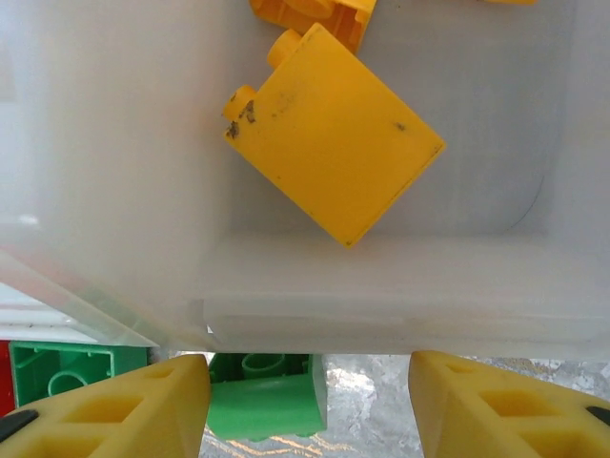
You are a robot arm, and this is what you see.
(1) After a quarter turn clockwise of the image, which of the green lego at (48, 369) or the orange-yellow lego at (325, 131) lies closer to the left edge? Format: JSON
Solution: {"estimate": "the green lego"}
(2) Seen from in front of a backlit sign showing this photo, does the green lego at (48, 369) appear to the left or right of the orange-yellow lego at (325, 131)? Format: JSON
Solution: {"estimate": "left"}
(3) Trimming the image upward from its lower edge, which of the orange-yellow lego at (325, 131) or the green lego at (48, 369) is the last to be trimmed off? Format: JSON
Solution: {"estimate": "the orange-yellow lego"}
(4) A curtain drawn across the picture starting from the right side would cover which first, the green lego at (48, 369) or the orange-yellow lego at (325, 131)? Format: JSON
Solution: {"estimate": "the orange-yellow lego"}
